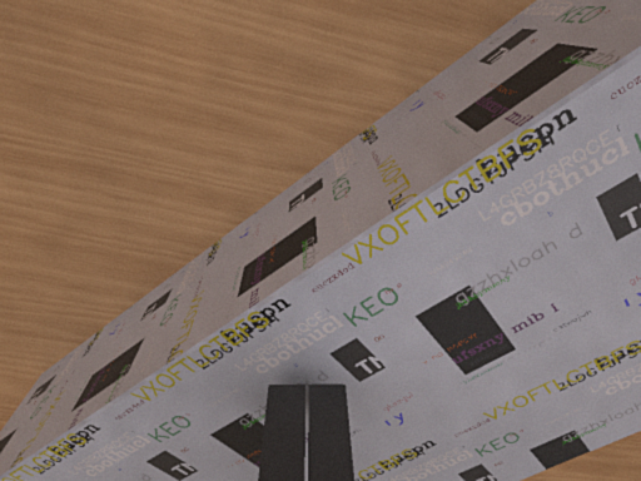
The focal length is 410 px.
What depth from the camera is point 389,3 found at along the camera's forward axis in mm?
112

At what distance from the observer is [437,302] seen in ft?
0.29

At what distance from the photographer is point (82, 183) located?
0.13 m

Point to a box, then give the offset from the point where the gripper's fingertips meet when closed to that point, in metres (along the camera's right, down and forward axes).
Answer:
[399,288], offset (0.020, -0.030, -0.011)

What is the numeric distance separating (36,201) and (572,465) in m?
0.28

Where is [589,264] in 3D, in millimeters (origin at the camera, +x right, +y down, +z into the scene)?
(57, 5, 87)

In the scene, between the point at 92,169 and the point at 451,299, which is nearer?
the point at 451,299

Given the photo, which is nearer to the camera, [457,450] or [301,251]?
[301,251]

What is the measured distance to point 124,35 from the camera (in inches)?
4.45

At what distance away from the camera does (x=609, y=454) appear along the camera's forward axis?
22.1 centimetres

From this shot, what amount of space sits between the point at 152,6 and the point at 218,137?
38 millimetres

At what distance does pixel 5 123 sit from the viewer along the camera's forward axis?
0.405 ft

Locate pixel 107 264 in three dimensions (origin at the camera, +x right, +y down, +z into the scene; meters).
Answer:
(-0.078, 0.009, 0.149)

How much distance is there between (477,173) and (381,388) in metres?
0.06

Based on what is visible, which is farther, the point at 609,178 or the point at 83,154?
the point at 83,154

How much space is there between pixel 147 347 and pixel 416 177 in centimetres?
8.6

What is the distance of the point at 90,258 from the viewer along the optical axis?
148mm

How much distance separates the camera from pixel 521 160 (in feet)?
0.24
